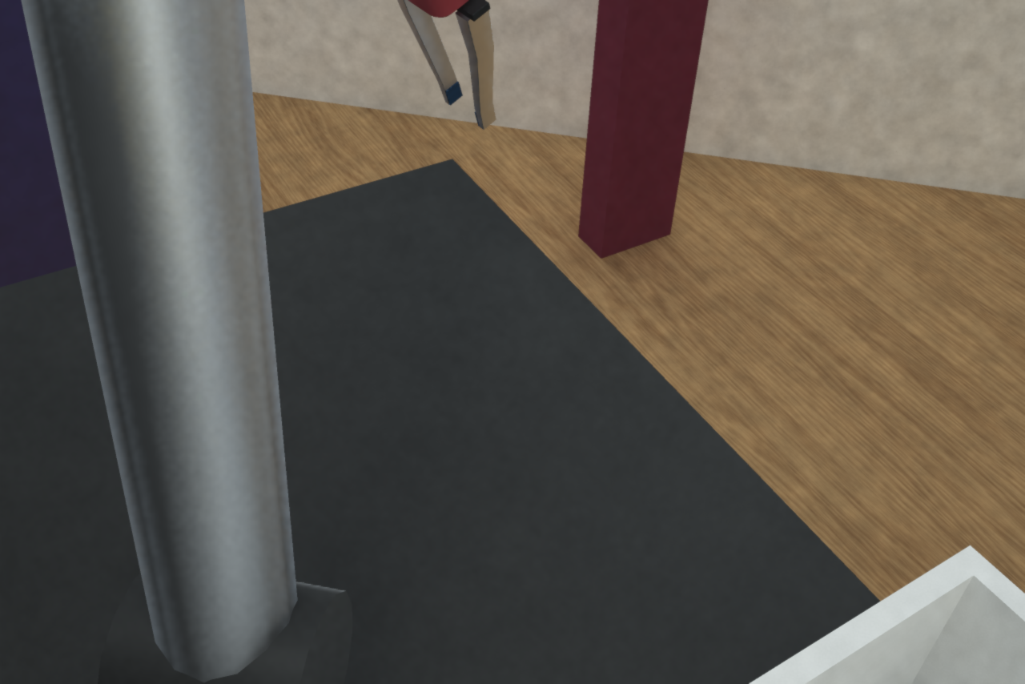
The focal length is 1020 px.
Compute the depth of the spot at pixel x=917, y=670 in camera coordinates. A rough figure will do. Tell me briefly.
Looks like 494 mm.

Please report the distance between the lens and the spot at pixel x=862, y=570. A rough figure will do. Tell me briefly.
Depth: 1729 mm.

Compute the depth of the spot at pixel x=113, y=99 in camera coordinates. A rough figure will do. Answer in a sentence.
It's roughly 279 mm from the lens.

How distant is the spot at pixel x=59, y=133 from the spot at pixel x=132, y=240? A rough figure will do. Answer in a sentence.
It's about 36 mm.

Tell me how far into the scene the spot at pixel x=59, y=133 sits, measured from the camera. A rough figure will do. Tell me briefly.
Looks like 293 mm.

What's farther from the viewpoint: the spot at pixel x=210, y=348 or the spot at pixel x=132, y=130? Tell me briefly.
The spot at pixel x=210, y=348, by depth.

